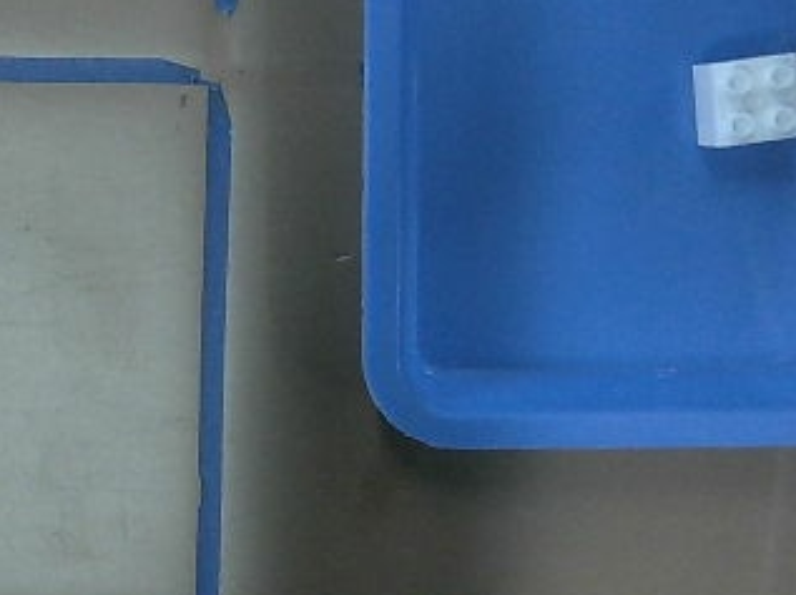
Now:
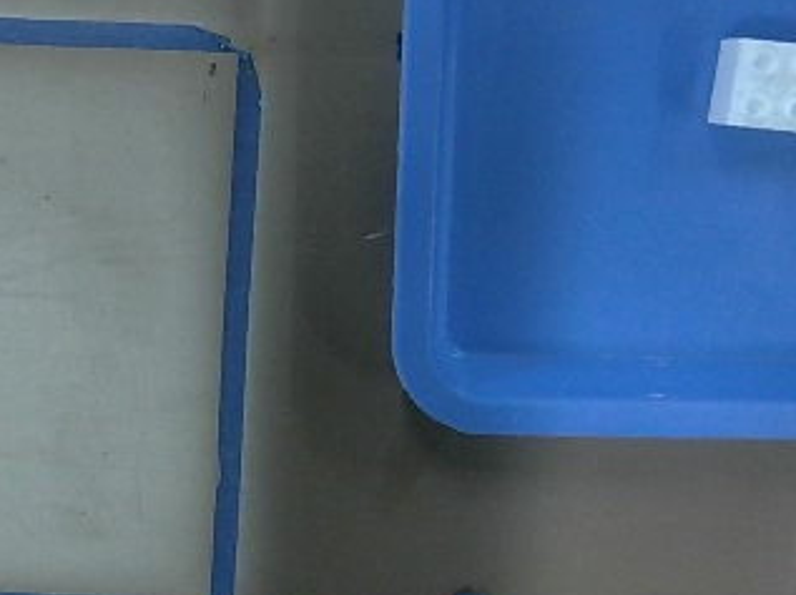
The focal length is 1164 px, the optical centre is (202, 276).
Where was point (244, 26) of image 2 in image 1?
[213, 59]
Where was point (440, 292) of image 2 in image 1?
[410, 311]
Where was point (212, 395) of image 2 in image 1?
[191, 416]
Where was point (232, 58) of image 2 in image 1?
[202, 90]
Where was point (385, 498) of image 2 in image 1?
[363, 513]
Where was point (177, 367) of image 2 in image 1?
[157, 390]
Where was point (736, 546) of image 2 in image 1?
[708, 553]
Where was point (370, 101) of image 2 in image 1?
[337, 128]
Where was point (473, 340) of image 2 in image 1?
[444, 357]
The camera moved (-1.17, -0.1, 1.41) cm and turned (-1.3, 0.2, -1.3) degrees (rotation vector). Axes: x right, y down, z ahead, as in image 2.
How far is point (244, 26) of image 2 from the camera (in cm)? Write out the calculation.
Match in image 1: (213, 59)
Lens distortion: small
Corrected for the turn = (213, 59) rotated by (1.3, -0.2, 1.3) degrees = (214, 32)
Shift in x = 214 - 244 = -30 px
Pixels from centre = 214 - 202 = 12 px
Depth = (focal length · move right - pixels from centre · move ahead) / shift = (1164 · (-1.17) - 12 · 1.41) / (-30) = (-1361.88 - 16.92) / (-30) = -1378.8 / (-30) = 46.0 cm
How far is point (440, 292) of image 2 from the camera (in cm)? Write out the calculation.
Match in image 1: (410, 311)
Lens distortion: small
Corrected for the turn = (410, 311) rotated by (1.3, -0.2, 1.3) degrees = (405, 289)
Shift in x = 405 - 440 = -35 px
Pixels from centre = 405 - 202 = 203 px
Depth = (focal length · move right - pixels from centre · move ahead) / shift = (1164 · (-1.17) - 203 · 1.41) / (-35) = (-1361.88 - 286.23) / (-35) = -1648.11 / (-35) = 47.1 cm
